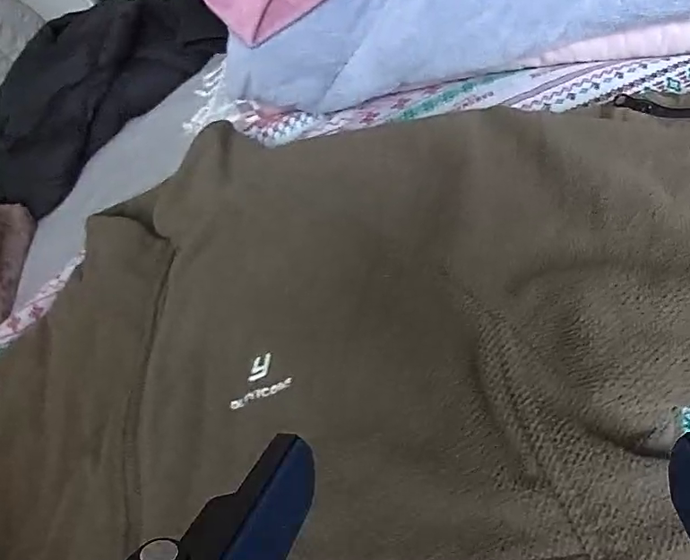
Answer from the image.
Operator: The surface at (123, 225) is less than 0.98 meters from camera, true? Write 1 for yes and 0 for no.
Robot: 1
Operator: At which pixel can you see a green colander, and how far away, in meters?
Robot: not in the image
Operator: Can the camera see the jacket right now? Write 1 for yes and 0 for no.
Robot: 1
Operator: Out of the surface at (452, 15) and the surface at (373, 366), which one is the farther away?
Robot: the surface at (452, 15)
